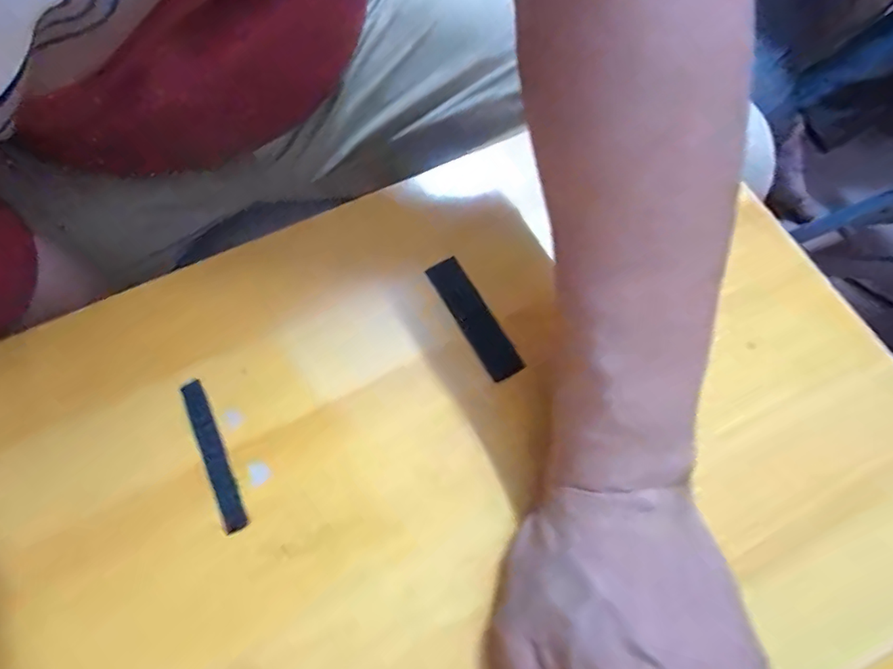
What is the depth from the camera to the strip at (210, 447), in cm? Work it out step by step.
Opposite edges: (190, 381), (238, 531)
Real size parallel to the image plane ≈ 7.3 cm
Apparent size = √((238 − 190)² + (531 − 381)²) = 157 px
Focal length ≈ 520 px
Depth = focal length × real size ÷ apparent size = 520 × 7.3 ÷ 157 = 24.2 cm
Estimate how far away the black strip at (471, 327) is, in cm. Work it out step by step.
Opposite edges: (439, 262), (511, 376)
Real size parallel to the image plane ≈ 7.1 cm
Apparent size = √((511 − 439)² + (376 − 262)²) = 135 px
Depth = focal length × real size ÷ apparent size = 520 × 7.1 ÷ 135 = 27.3 cm
